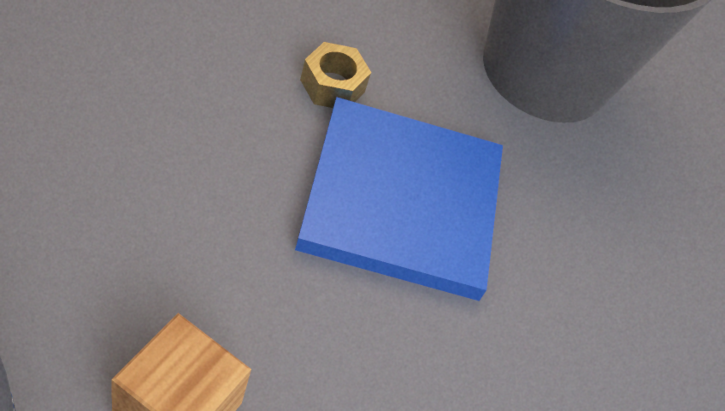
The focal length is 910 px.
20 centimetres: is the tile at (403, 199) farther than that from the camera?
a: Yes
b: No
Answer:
a: Yes
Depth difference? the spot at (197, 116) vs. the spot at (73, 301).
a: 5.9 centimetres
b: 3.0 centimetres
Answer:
a: 5.9 centimetres
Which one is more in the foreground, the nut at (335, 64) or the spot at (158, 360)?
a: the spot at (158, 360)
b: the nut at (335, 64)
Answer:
a: the spot at (158, 360)
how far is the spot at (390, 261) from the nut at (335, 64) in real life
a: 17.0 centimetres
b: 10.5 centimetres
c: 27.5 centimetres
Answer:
b: 10.5 centimetres
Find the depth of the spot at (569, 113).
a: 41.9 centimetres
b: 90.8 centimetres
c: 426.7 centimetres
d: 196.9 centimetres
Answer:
a: 41.9 centimetres
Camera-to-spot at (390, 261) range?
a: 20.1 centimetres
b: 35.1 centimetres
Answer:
b: 35.1 centimetres
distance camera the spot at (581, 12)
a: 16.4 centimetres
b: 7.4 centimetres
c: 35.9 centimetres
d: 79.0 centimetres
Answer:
c: 35.9 centimetres
